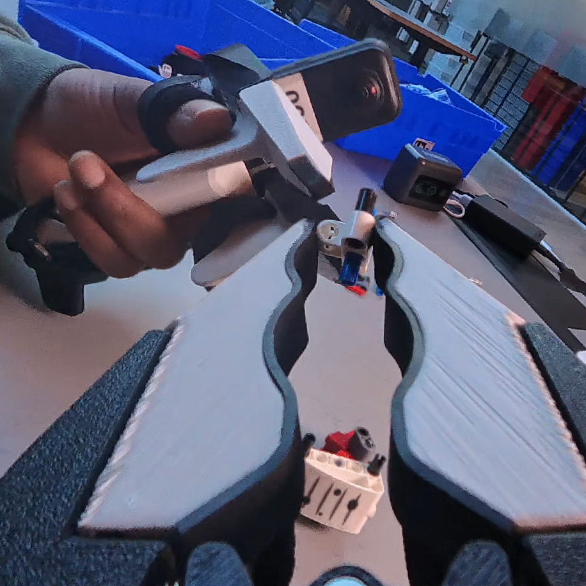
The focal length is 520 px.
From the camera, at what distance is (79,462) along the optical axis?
2.96 inches

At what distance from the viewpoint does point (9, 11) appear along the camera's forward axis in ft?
1.853

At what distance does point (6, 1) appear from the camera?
589mm

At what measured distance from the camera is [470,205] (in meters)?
0.635

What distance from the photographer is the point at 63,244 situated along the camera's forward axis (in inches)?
9.66

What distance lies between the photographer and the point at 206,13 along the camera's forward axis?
672 millimetres

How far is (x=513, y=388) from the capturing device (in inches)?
3.13

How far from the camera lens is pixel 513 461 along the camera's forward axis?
68mm
